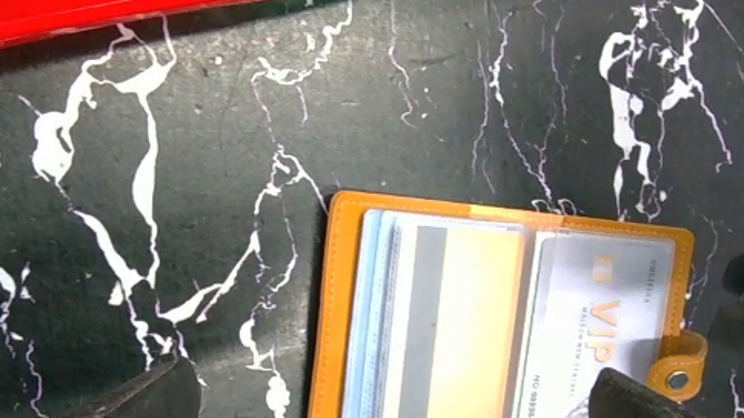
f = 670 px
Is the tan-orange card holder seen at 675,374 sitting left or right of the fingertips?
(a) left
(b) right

(b) right

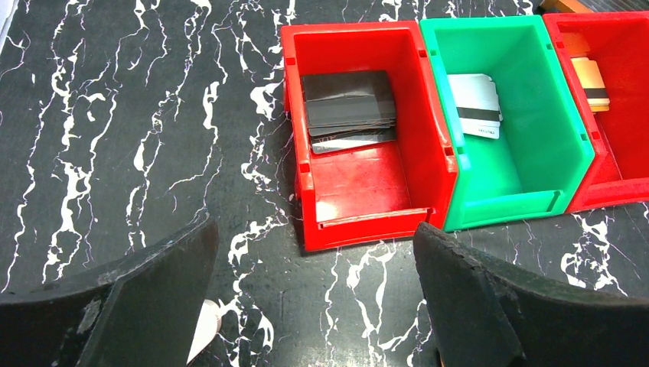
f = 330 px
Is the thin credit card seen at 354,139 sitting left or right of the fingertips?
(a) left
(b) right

(b) right

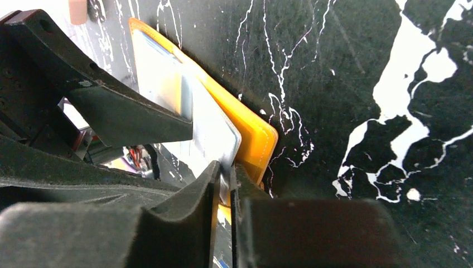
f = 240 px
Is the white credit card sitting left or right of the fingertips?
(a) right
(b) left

(b) left

